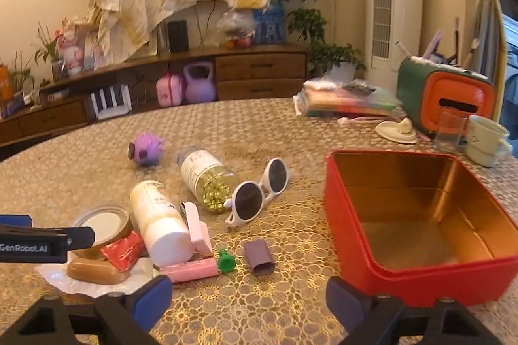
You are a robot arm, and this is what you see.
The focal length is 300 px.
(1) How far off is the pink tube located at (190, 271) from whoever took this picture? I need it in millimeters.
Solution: 257 mm
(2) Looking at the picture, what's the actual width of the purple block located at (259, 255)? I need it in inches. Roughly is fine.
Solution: 1 in
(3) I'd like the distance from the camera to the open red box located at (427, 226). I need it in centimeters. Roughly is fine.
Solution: 31 cm
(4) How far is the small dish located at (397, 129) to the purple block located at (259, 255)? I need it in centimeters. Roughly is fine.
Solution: 43 cm
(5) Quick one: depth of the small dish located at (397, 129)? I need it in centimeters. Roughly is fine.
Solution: 52 cm
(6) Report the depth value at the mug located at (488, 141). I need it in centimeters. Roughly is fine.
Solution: 38 cm
